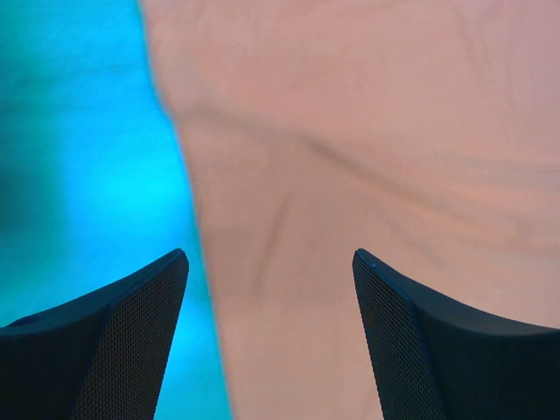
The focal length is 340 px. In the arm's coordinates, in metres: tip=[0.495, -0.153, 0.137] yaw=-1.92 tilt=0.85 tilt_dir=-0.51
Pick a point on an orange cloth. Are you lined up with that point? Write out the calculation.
Orange cloth: pixel (376, 157)
Where the gripper would land if lowered vertically: (248, 227)
Error right in the image ≈ 0.107 m
Error up in the image ≈ 0.055 m
Image right, in the arm's axes = (cos(yaw), sin(yaw)) = (cos(-1.92), sin(-1.92)) = (-0.342, -0.940)
Image up, in the arm's axes = (-sin(yaw), cos(yaw)) = (0.940, -0.342)
Move = error right × image right + error up × image up = 0.107 × (-0.342, -0.940) + 0.055 × (0.940, -0.342) = (0.015, -0.119) m
Goal = tip + move = (0.495, -0.153) + (0.015, -0.119) = (0.510, -0.272) m
Distance to move = √(0.015² + (-0.119)²) = 0.120 m
Lined up (within 0.02 m)? 0.120 ≥ 0.02, so no
